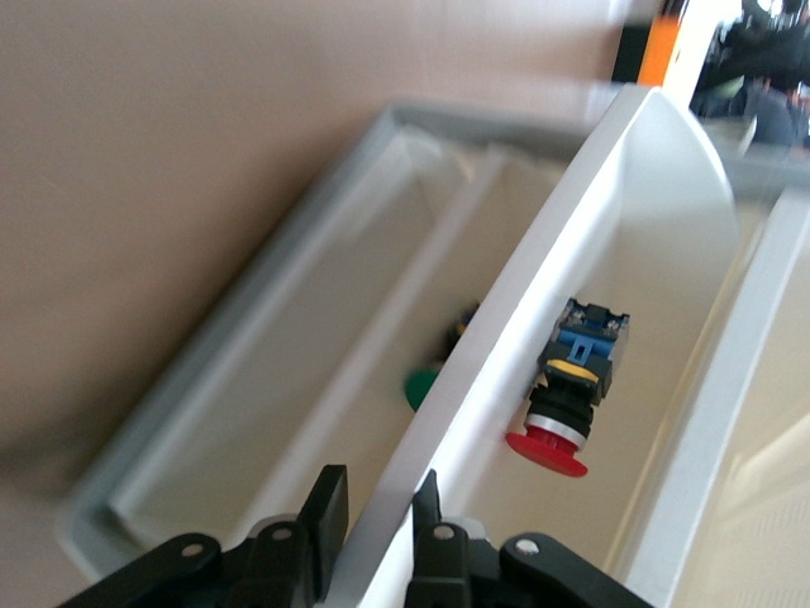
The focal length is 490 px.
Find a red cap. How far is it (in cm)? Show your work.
Location: (541, 446)
Endpoints: (510, 432), (586, 466)
Apparent size = √((586 - 510)² + (466 - 432)²) = 83 px
Physical size ≈ 3.1 cm
Distance from the camera = focal length · physical size / apparent size = 490 · 3.1 / 83 = 18.3 cm
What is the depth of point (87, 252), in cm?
19.2
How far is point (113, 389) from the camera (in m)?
0.22
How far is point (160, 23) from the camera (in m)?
0.18
